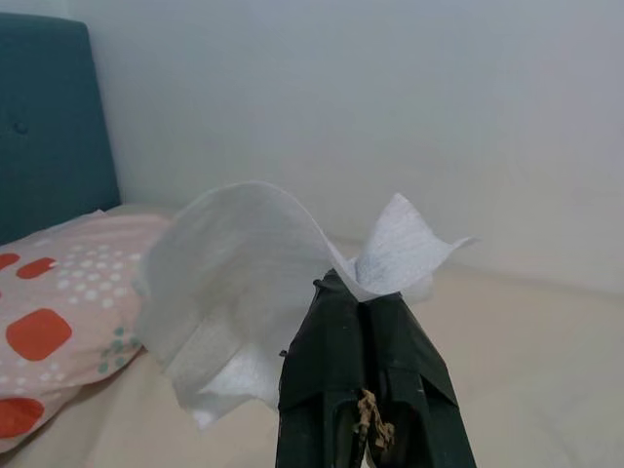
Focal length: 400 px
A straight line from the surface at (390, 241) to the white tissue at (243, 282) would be 5.8 cm long.
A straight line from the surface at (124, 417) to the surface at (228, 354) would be 46.9 cm long.
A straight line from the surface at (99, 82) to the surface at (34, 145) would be 22.5 cm long.
